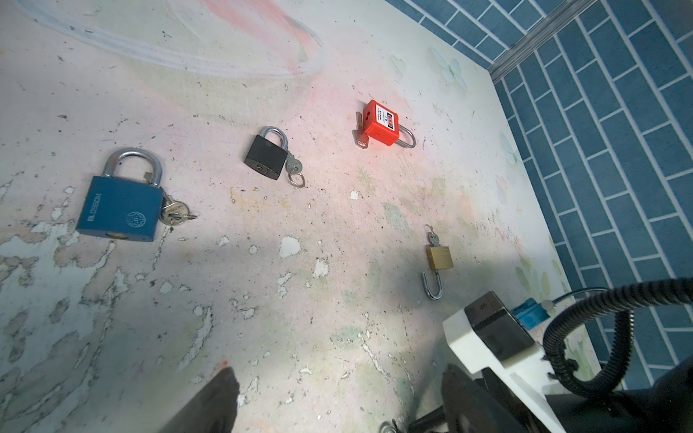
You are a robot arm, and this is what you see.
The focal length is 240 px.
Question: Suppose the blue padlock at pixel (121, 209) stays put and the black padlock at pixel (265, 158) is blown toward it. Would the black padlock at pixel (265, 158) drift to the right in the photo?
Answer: No.

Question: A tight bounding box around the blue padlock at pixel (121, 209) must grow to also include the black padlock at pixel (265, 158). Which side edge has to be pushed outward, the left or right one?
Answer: Right.

